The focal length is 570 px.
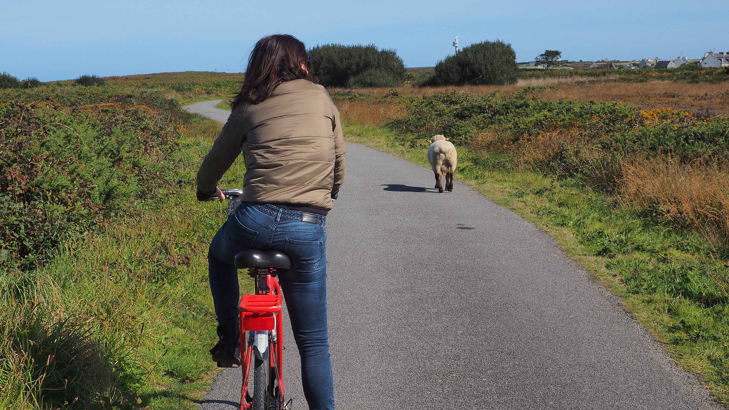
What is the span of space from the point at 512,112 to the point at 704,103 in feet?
52.8

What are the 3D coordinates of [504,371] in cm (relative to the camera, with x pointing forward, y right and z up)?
(409, 101, -121)

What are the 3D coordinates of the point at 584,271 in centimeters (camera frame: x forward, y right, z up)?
(653, 253, -76)

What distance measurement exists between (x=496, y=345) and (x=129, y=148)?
324 inches

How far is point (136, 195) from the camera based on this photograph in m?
9.47

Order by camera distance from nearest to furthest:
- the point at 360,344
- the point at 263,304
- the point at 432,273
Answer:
1. the point at 263,304
2. the point at 360,344
3. the point at 432,273

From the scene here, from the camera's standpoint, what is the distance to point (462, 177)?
13.4 m

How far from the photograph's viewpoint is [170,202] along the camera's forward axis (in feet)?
30.8

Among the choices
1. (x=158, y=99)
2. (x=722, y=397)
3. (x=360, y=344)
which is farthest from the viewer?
(x=158, y=99)

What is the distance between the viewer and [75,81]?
67.3m

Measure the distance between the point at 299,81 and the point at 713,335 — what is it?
403 centimetres

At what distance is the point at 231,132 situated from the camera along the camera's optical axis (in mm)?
2654

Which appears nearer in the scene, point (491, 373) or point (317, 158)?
point (317, 158)

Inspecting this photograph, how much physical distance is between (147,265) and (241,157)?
10.8 meters

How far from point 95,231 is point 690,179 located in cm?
894

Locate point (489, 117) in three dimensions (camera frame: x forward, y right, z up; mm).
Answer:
(20109, 4454, 3090)

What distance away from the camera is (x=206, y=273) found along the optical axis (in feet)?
19.7

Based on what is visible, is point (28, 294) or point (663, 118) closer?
point (28, 294)

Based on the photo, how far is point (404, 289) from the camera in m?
5.95

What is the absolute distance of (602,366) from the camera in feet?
13.6

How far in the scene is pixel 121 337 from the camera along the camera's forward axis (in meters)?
4.06

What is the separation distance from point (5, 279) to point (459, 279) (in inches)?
177

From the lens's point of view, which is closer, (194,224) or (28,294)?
(28,294)
